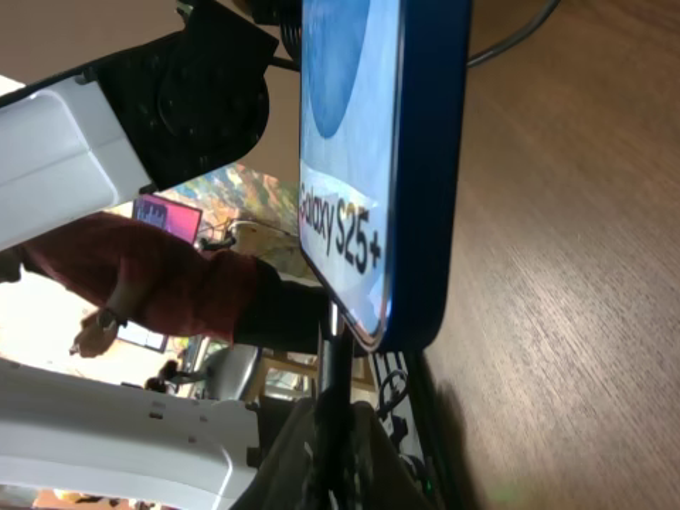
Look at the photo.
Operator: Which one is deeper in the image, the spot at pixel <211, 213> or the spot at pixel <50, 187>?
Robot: The spot at pixel <211, 213>
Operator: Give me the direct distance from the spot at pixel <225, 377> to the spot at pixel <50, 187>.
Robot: 1622 millimetres
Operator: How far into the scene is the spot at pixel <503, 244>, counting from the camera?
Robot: 394 millimetres
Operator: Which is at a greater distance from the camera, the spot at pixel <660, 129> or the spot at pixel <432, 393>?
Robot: The spot at pixel <432, 393>
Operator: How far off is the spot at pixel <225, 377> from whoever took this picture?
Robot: 1728 millimetres
